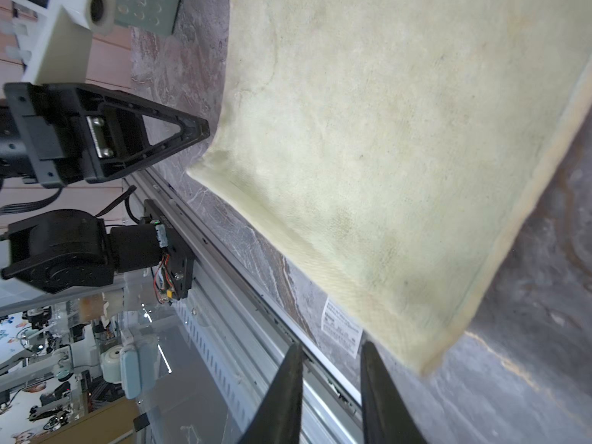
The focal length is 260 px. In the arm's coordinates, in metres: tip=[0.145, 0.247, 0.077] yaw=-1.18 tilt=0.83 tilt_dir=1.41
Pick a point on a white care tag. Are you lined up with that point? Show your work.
White care tag: pixel (339, 326)
Where the gripper would land if lowered vertically: (396, 308)
Error right in the image ≈ -0.047 m
Error up in the image ≈ -0.029 m
Image right, in the arm's axes = (cos(yaw), sin(yaw)) = (cos(-1.18), sin(-1.18)) = (0.381, -0.925)
Image up, in the arm's axes = (-sin(yaw), cos(yaw)) = (0.925, 0.381)
Move = error right × image right + error up × image up = -0.047 × (0.381, -0.925) + (-0.029) × (0.925, 0.381) = (-0.045, 0.032) m
Goal = tip + move = (0.145, 0.247) + (-0.045, 0.032) = (0.100, 0.279) m
Length of the move = √((-0.045)² + 0.032²) = 0.055 m
Lined up (within 0.02 m)? 0.055 ≥ 0.02, so no
